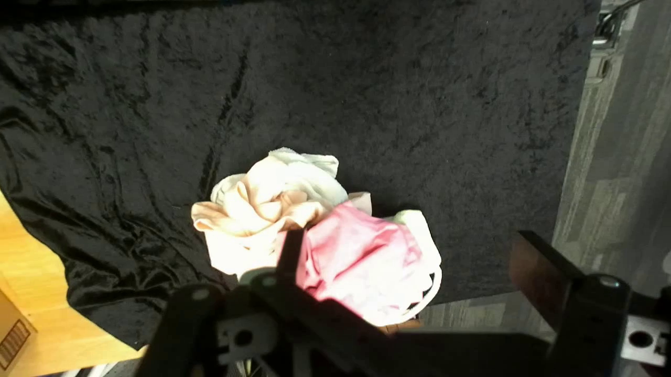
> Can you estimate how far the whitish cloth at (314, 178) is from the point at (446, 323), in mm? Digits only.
1906
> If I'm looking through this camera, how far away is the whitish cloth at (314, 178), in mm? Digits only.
571
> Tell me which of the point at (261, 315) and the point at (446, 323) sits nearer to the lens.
point at (261, 315)
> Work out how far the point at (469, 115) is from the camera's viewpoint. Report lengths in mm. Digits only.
614
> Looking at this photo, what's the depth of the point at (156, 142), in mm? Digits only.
561
